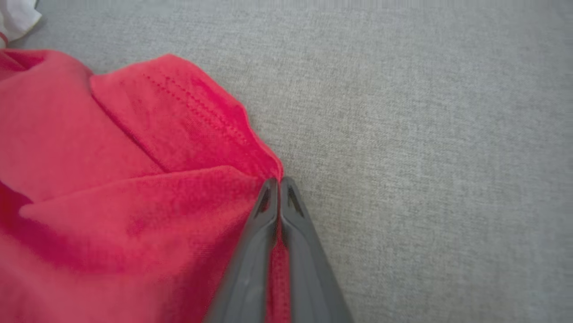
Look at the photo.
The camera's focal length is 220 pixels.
Q: Between point 316,14 and point 119,80, how far is it?
a. 185 millimeters
b. 123 millimeters
A: b
Q: How far does the camera sit from point 294,144?
a. 78 millimeters
b. 40 millimeters
c. 109 millimeters
d. 56 millimeters
A: c
Q: does point 230,119 sit further than 200 millimeters away from the lens
a. Yes
b. No
A: b
Q: please estimate depth for point 468,163
a. 67 millimeters
b. 157 millimeters
c. 102 millimeters
A: c
